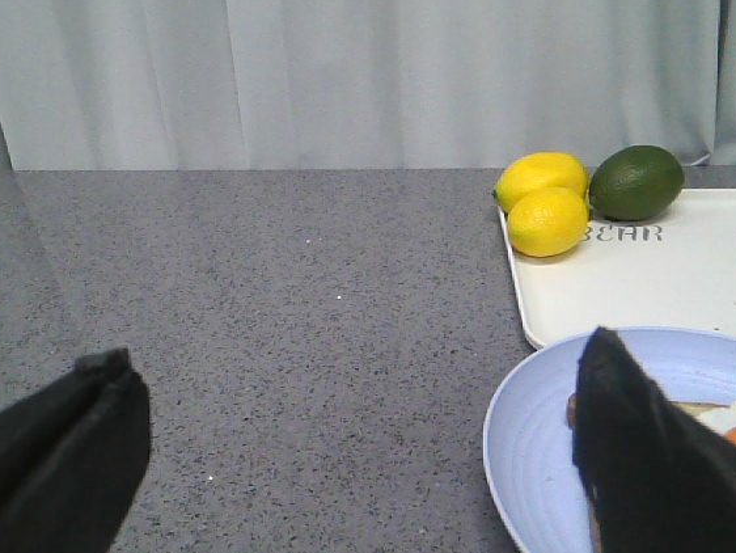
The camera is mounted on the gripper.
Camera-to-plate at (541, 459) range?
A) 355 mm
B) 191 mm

A

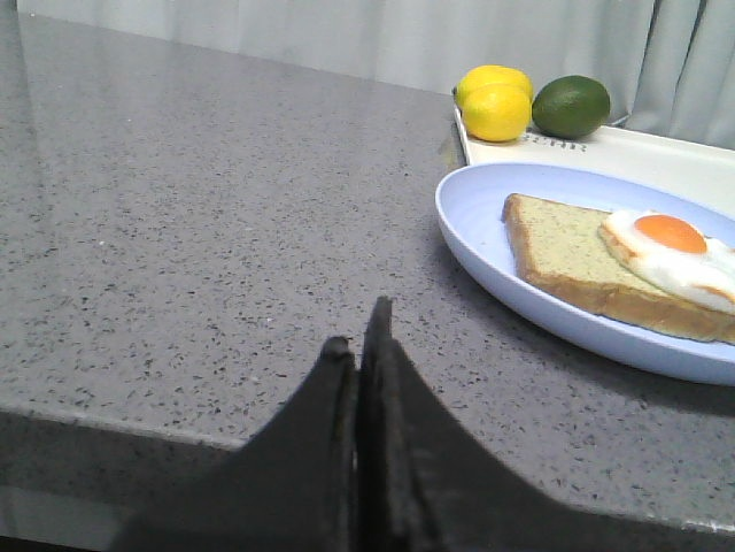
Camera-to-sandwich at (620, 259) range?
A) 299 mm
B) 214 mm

A

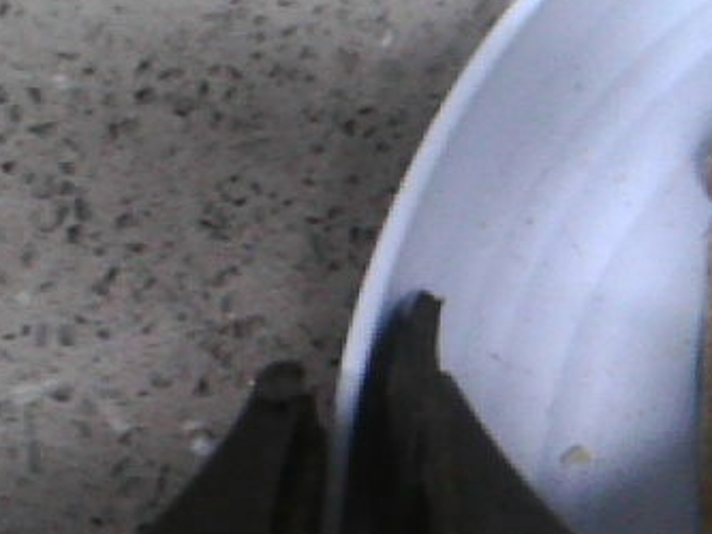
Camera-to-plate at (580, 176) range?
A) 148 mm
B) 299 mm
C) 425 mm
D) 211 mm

A

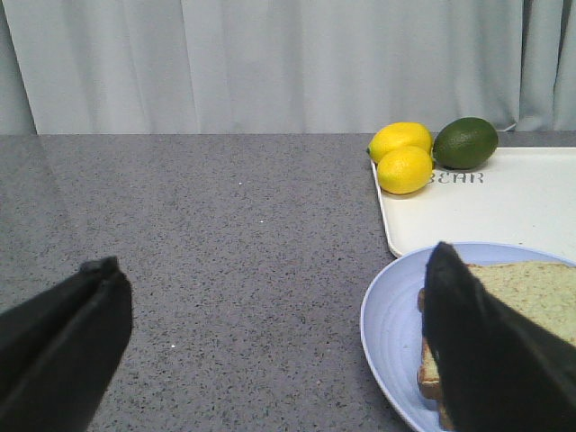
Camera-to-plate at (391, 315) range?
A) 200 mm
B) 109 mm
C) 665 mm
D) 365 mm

D

